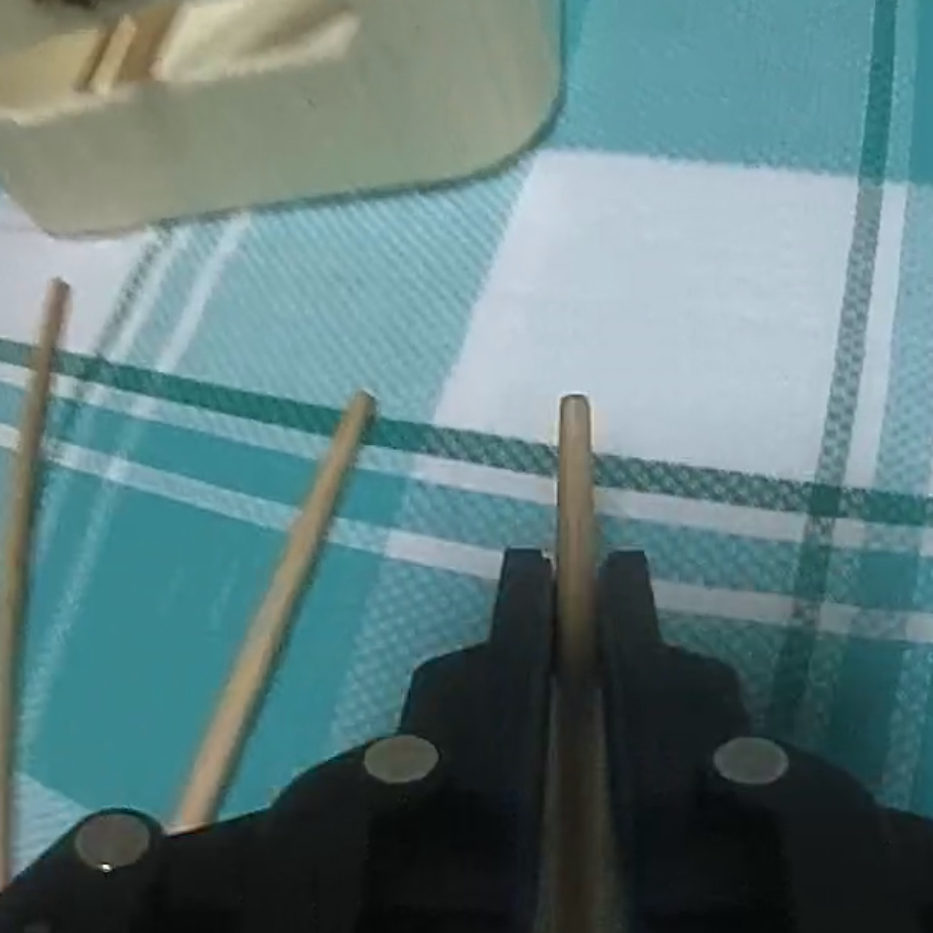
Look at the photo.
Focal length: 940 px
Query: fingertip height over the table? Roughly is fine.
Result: 4 cm
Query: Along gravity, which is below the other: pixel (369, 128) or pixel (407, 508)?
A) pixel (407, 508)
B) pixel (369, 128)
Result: A)
